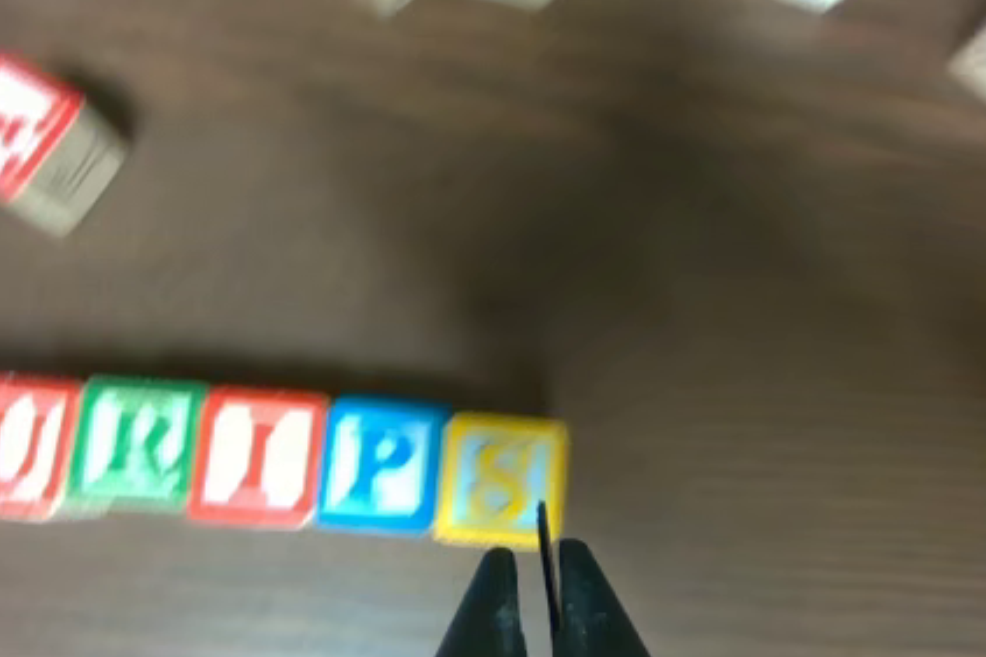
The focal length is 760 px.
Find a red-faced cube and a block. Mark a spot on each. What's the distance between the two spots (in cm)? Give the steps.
Red-faced cube: at (259, 425), depth ≈ 18.7 cm
Block: at (22, 140), depth ≈ 19.7 cm
Gap across the image ≈ 9.9 cm
Depth gap = 19.7 - 18.7 = 1.0 cm
Straight-line distance = √(gap across the image² + depth gap²) = √(9.9² + 1.0²) = 10.0 cm
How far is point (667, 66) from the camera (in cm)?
25.0
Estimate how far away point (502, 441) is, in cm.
19.0
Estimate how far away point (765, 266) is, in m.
0.238
